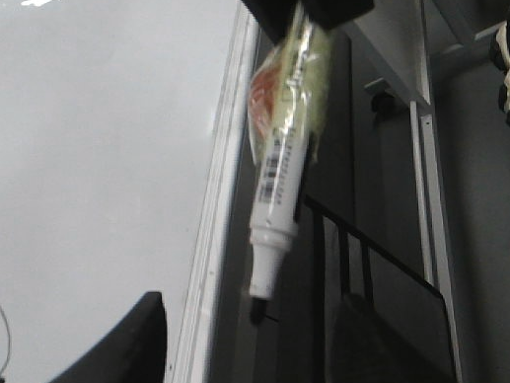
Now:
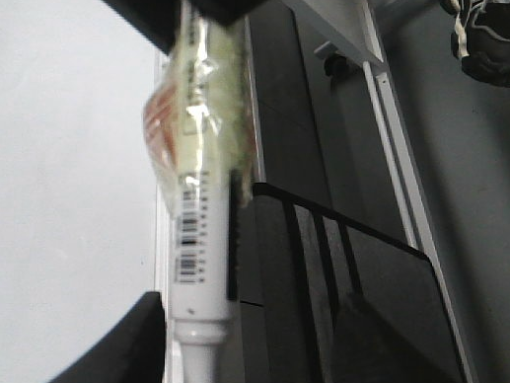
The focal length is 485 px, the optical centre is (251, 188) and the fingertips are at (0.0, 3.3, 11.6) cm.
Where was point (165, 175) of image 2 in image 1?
[260, 129]
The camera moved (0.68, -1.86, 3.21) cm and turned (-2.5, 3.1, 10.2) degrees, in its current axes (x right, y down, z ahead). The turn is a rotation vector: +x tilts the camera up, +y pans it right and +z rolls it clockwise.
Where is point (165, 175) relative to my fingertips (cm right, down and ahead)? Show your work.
In image 1: (260, 129)
Lens distortion: small
Corrected for the turn = (260, 129) rotated by (2.5, -3.1, -10.2) degrees = (221, 109)
Shift in y = 109 - 175 = -66 px
Pixels from centre = 109 - 188 = -79 px
Depth = (focal length * move down - pixels from centre * move ahead) / shift = (485 * (-1.86) - (-79) * 3.21) / (-66) = (-902.1 - (-253.59)) / (-66) = -648.51 / (-66) = 9.8 cm
Right of the camera = (x - centre x) * depth / focal length = (165 - 251) * 9.8 / 485 = -1.7 cm
Down from the camera = (y - centre y) * depth / focal length = (175 - 188) * 9.8 / 485 = -0.3 cm
From the fingertips = (right, down, depth) - fingertips = (-1.7, -0.3, 9.8) - (0.0, 3.3, 11.6) = (-1.7, -3.6, -1.8) cm
Would closing now pinch that exact spot? no
